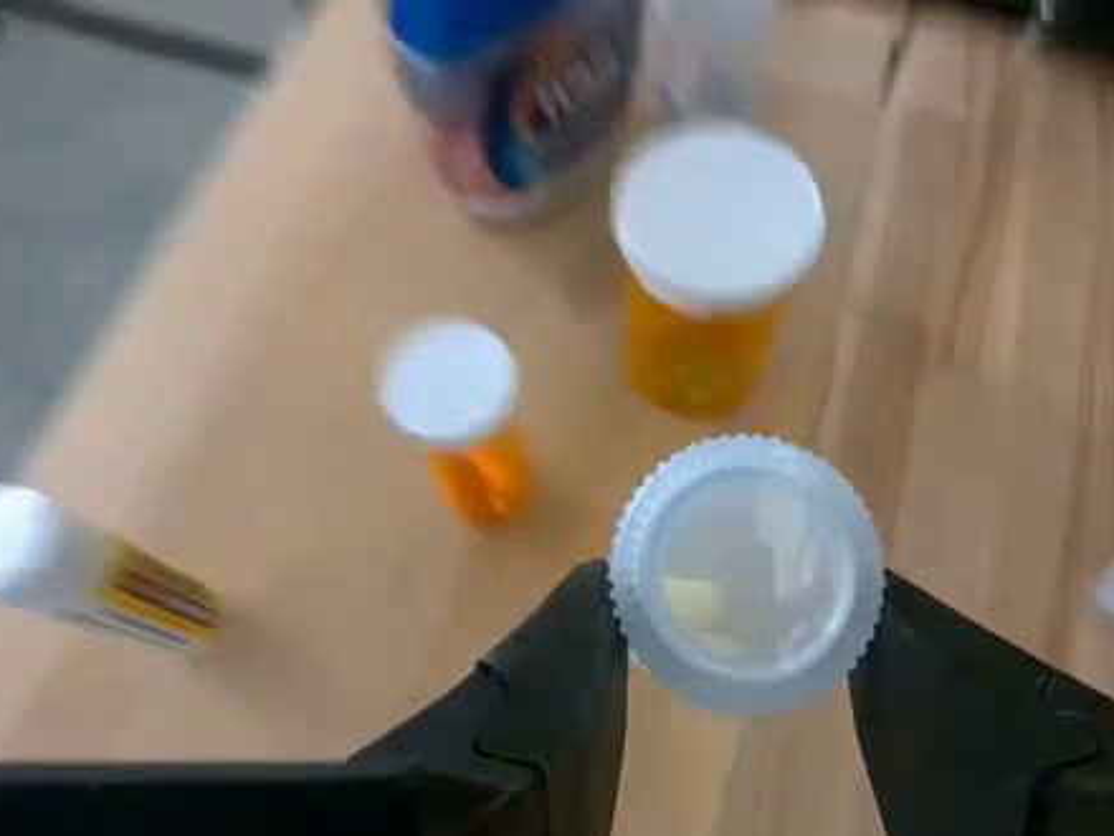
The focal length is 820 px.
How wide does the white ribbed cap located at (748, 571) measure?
It measures about 3.1 centimeters.
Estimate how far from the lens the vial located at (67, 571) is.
Around 14.3 centimeters.
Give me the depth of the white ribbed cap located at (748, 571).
Somewhere near 9.3 centimeters.
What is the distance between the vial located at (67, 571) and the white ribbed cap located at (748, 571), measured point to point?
My estimate is 12.6 centimeters.
